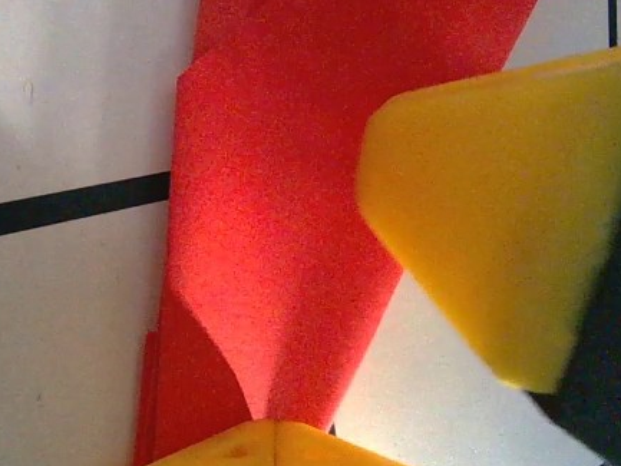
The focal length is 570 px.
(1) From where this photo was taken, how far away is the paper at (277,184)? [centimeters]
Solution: I'd estimate 8.8 centimeters.
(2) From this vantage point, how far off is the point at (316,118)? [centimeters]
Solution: It's about 9.0 centimeters away.
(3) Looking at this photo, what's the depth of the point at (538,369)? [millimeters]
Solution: Estimated at 57 millimeters.
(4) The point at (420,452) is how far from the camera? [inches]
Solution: Close to 4.6 inches.
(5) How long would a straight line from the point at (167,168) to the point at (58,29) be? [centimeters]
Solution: Estimated: 2.3 centimeters.
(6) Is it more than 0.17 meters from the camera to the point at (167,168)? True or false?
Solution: false
